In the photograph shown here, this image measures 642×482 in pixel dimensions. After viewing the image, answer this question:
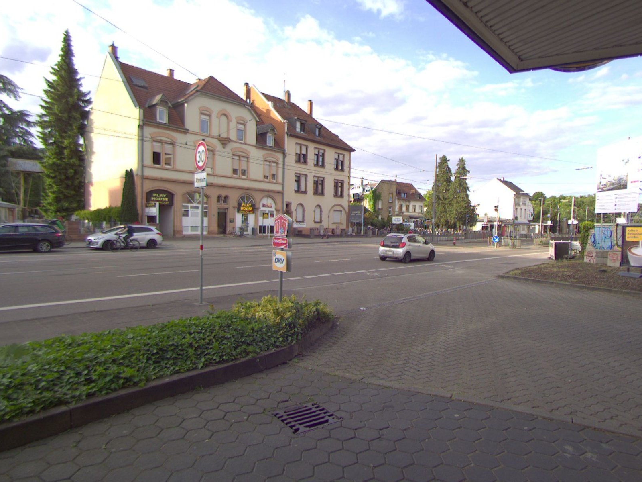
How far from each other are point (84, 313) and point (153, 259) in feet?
32.4

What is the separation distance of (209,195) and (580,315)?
3499 cm

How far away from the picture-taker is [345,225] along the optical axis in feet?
176

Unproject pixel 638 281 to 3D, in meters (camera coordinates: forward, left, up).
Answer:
(9.77, -8.05, -1.00)

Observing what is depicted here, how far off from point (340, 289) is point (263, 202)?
33782 millimetres

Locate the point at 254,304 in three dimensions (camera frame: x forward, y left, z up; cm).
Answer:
(600, 100, -92)

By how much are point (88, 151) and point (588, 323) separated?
44344 mm

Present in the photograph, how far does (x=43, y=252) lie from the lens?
19.9 meters

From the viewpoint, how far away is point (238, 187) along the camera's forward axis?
4044 cm

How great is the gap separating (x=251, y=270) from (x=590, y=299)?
994 cm

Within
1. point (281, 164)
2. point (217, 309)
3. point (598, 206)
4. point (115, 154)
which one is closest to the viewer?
point (217, 309)

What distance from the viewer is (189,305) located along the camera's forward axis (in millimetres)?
8065

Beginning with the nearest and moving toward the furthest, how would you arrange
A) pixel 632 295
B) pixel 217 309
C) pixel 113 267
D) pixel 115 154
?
pixel 217 309
pixel 632 295
pixel 113 267
pixel 115 154

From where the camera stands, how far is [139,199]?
3328 centimetres

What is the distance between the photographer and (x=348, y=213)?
53.6m

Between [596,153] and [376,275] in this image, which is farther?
[596,153]

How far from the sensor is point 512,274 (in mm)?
13173

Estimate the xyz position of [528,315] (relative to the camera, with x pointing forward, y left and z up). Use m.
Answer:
(7.19, -3.84, -1.33)

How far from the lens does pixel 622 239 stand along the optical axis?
1221cm

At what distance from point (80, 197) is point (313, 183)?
85.6 feet

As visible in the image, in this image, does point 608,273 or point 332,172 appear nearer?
point 608,273

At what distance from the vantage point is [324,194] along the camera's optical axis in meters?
50.3
